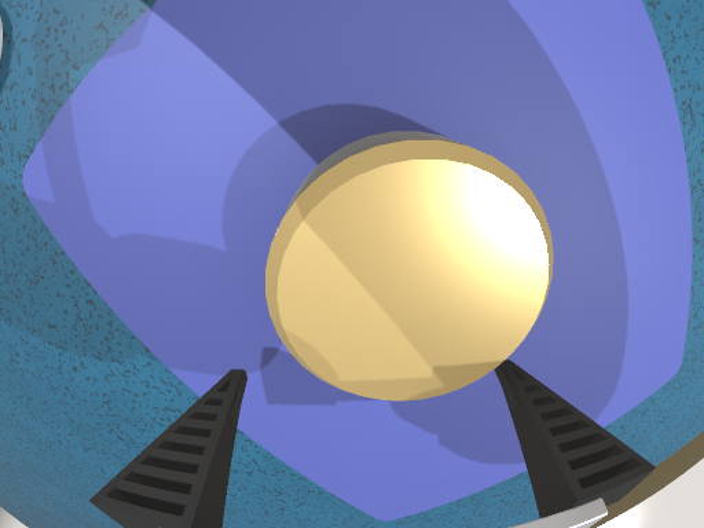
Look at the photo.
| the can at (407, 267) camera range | 86 mm |
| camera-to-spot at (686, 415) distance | 213 mm |
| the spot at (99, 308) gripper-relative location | left: 127 mm, up: 11 mm and forward: 23 mm |
